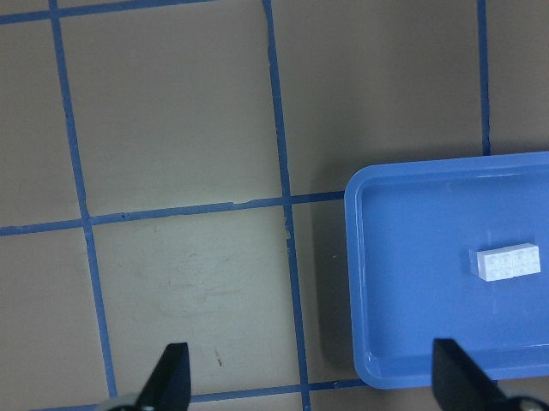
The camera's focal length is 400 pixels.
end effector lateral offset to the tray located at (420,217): right 0.158 metres
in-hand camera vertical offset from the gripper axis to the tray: up 0.008 metres
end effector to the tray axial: 0.321 metres
